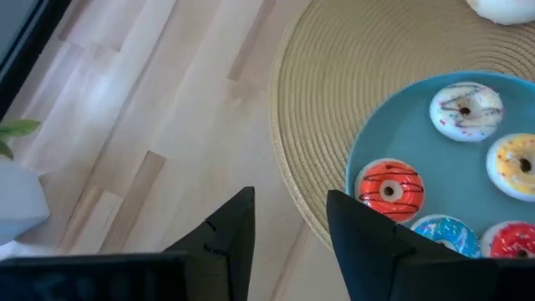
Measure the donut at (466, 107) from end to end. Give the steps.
Real size ≈ 4.7 cm
Endpoints: (466, 82), (466, 141)
Apparent size = 141 - 82 = 59 px
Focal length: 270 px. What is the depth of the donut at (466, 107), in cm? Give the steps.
Distance from the camera = focal length * real size / apparent size = 270 * 4.7 / 59 = 21.5 cm
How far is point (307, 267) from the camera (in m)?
0.221
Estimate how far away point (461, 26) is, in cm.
24.2
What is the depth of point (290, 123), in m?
0.247
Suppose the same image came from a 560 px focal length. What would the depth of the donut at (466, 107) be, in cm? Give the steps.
Distance from the camera = focal length * real size / apparent size = 560 * 4.7 / 59 = 44.6 cm
